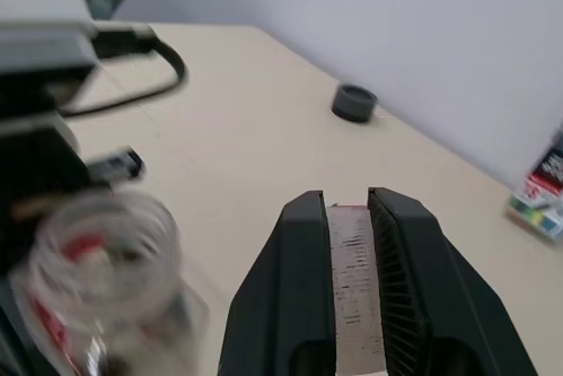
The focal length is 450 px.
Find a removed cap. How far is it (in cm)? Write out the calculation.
Pixel: (354, 104)
Edge pixels: (334, 97), (373, 110)
Span in the image = sqrt((373 - 334)^2 + (110 - 97)^2) = 41 px
Real span ≈ 6.1 cm
Distance from the camera = focal length * real span / span in the image = 450 * 6.1 / 41 = 67.0 cm
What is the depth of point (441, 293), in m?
0.06
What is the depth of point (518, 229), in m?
0.54
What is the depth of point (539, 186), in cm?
53.4
